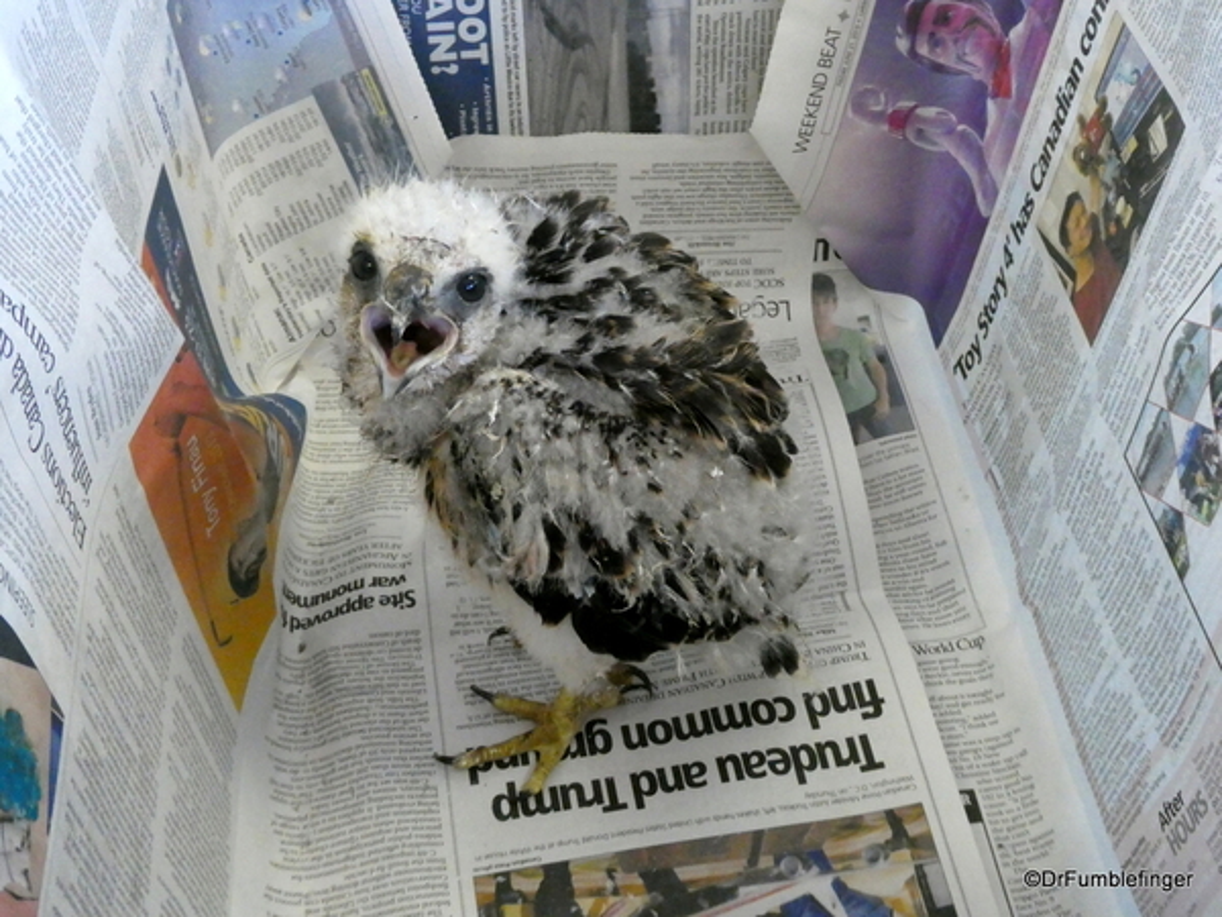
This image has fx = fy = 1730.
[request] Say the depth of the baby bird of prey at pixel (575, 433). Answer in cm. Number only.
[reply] 60.8
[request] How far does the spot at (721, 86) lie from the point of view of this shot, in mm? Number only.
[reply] 858
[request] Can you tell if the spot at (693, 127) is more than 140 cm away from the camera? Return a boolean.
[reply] false
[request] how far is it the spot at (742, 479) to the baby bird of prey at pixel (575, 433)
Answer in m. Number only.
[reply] 0.068
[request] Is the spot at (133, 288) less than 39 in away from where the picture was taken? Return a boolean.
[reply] true
